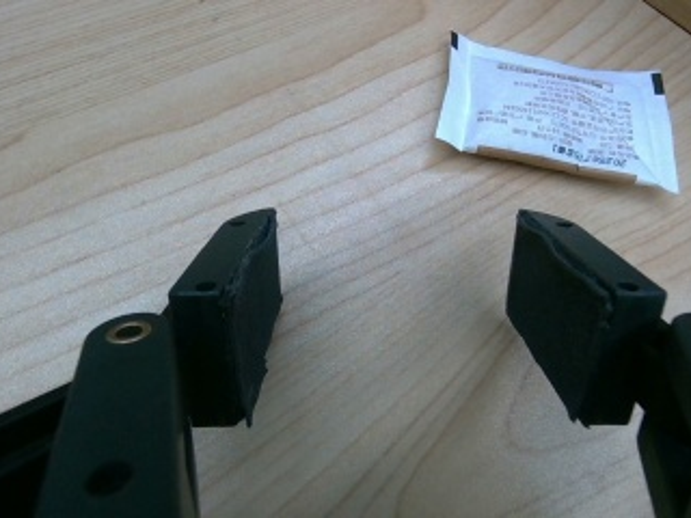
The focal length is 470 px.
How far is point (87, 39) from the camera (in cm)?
13.7
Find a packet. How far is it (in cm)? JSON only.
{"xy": [538, 113], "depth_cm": 13.1}
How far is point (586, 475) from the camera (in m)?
0.09
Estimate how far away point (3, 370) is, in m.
0.09
